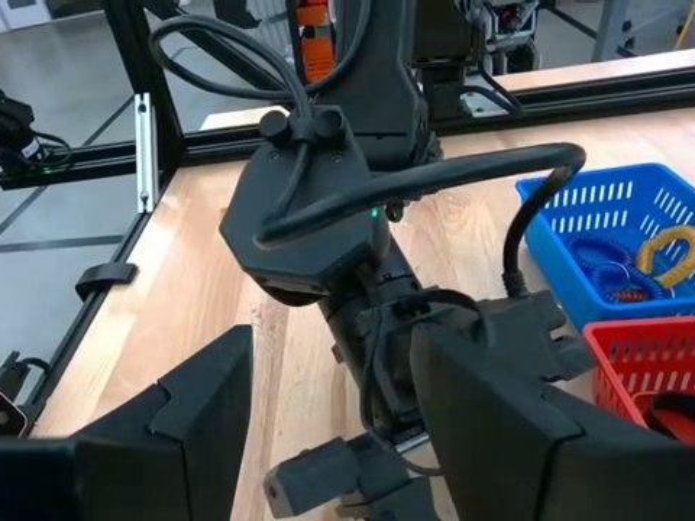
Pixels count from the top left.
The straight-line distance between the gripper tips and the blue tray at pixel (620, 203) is 39.4 cm.
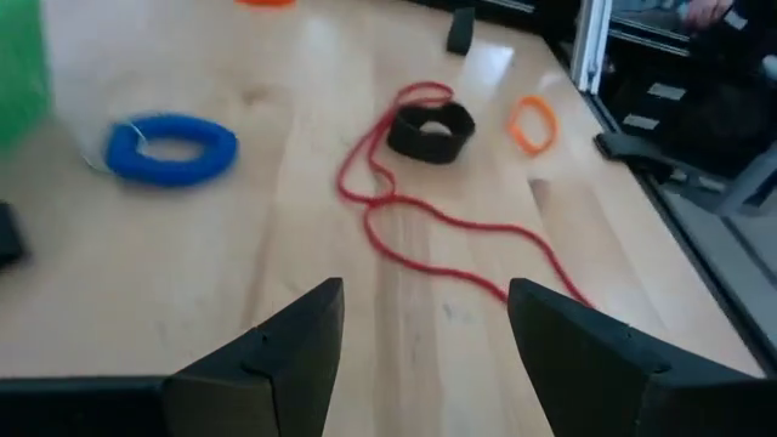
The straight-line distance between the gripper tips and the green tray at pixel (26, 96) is 18.0 cm.
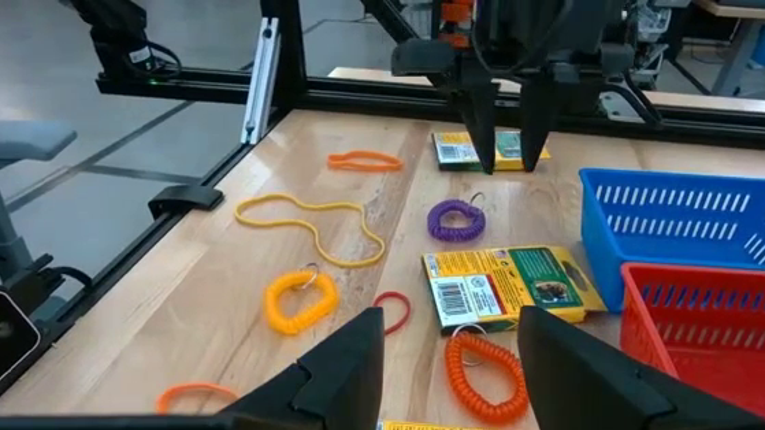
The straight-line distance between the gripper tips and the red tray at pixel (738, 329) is 25.3 cm.
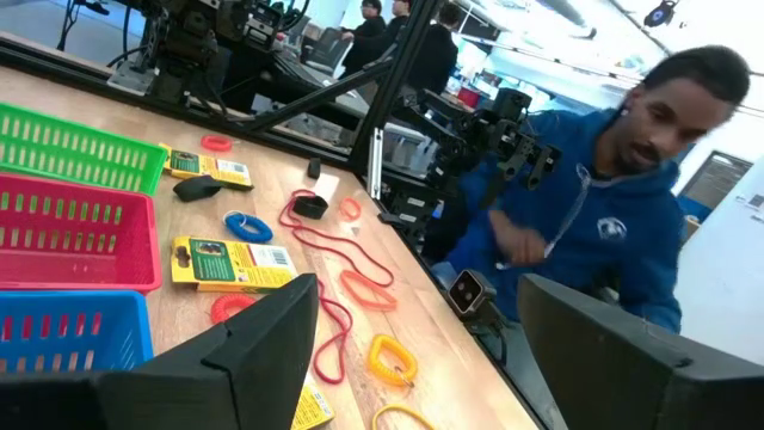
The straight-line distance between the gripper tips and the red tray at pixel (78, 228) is 29.2 cm.
